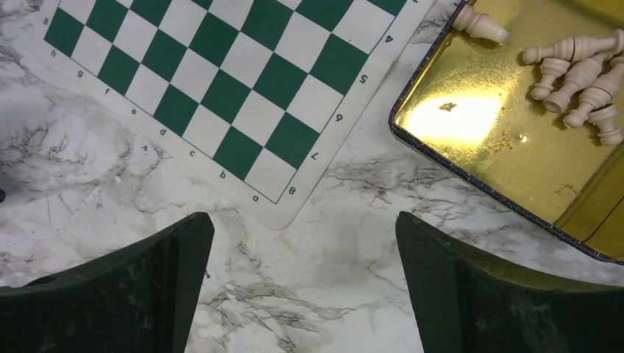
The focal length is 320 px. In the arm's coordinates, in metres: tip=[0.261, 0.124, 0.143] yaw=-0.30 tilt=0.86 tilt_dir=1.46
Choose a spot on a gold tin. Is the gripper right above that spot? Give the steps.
Gold tin: at (471, 125)
Spot straight below the gripper: (340, 195)
Gap right in the picture ~ 0.103 m
Gap up in the picture ~ 0.056 m
Picture right, in the arm's axes = (cos(yaw), sin(yaw)) = (cos(-0.30), sin(-0.30)) = (0.955, -0.296)
Picture up, in the arm's axes = (-sin(yaw), cos(yaw)) = (0.296, 0.955)
Move = gap right * picture right + gap up * picture up = 0.103 * (0.955, -0.296) + 0.056 * (0.296, 0.955) = (0.115, 0.023) m
Goal = tip + move = (0.261, 0.124) + (0.115, 0.023) = (0.376, 0.147) m
Distance to move = sqrt(0.115**2 + 0.023**2) = 0.117 m
Lined up (within 0.02 m)? 0.117 >= 0.02, so no
